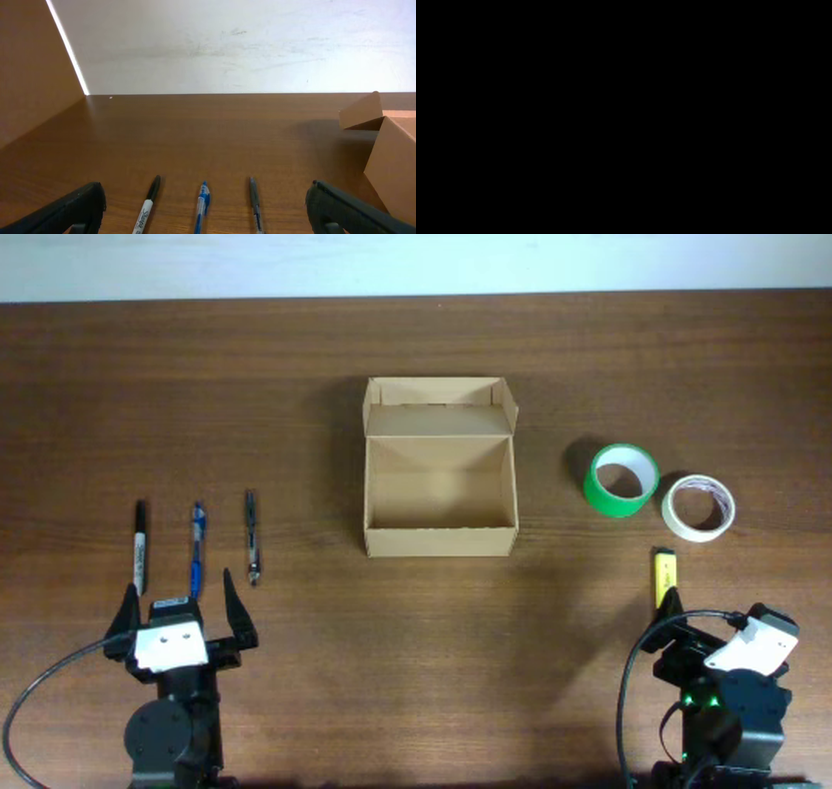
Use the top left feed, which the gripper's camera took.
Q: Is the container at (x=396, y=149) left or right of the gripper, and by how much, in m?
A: Right: 0.220 metres.
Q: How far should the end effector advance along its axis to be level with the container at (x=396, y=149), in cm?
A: Roughly 13.2 centimetres.
